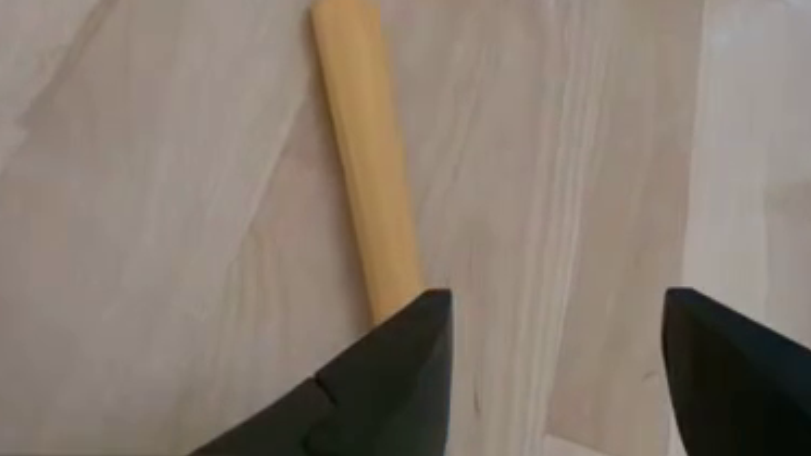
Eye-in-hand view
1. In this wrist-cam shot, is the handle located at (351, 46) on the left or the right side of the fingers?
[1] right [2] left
2
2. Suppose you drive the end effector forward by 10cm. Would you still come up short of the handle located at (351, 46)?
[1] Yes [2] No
2
